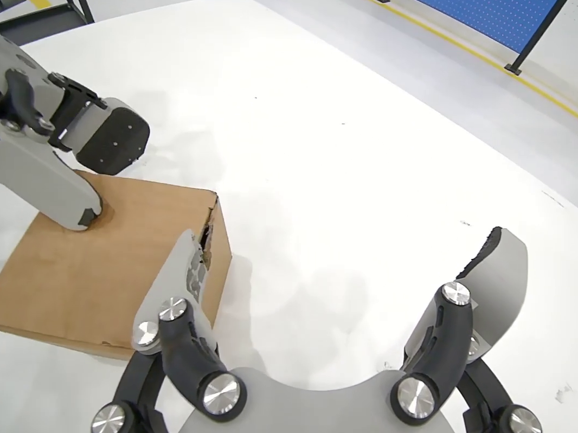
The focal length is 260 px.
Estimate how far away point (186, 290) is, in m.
0.092
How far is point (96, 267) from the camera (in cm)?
11.9
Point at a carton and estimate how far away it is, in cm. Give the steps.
Pixel: (105, 264)
Endpoints: (100, 355), (128, 178)
Span in pixels = sqrt((128 - 100)^2 + (355 - 178)^2) = 179 px
Physical span ≈ 8.5 cm
Distance from the camera = focal length * physical span / span in pixels = 260 * 8.5 / 179 = 12.3 cm
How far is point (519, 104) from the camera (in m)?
1.724
